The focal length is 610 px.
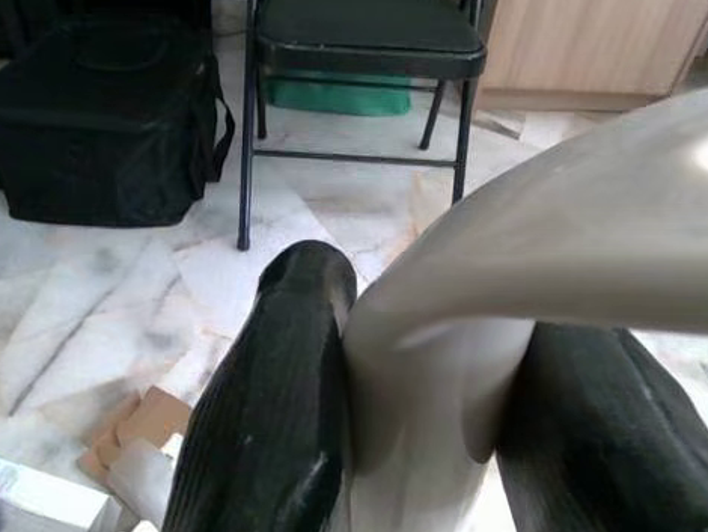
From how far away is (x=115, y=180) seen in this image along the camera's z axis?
1047mm

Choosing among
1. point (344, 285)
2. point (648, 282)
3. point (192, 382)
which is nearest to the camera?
point (648, 282)

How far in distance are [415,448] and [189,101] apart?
111.4cm

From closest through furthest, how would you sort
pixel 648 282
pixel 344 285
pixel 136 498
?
pixel 648 282, pixel 344 285, pixel 136 498

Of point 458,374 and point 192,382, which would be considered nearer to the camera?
point 458,374

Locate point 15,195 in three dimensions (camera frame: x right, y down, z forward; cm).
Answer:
(-61.6, -12.9, 108.0)

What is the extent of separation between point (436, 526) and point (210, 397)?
0.044 metres

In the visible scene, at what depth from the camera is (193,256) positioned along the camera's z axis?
43.07 inches

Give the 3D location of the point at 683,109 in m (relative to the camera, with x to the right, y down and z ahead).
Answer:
(0.035, -0.017, 0.065)

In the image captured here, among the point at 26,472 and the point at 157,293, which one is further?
the point at 157,293

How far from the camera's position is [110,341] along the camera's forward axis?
3.068 feet

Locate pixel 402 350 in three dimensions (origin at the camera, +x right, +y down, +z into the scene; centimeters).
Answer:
(0.5, 0.9, 6.4)

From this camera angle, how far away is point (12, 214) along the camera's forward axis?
3.644 feet

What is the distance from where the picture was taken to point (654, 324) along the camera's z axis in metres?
0.065

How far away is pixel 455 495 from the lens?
0.283 ft

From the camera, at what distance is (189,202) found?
1174 mm

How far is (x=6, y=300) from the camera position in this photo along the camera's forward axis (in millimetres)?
970

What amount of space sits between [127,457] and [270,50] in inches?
23.72

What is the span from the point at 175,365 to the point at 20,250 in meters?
0.393

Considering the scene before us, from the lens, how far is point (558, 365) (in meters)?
0.069

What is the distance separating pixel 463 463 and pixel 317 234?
1.112m

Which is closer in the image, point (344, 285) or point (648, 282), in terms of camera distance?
point (648, 282)
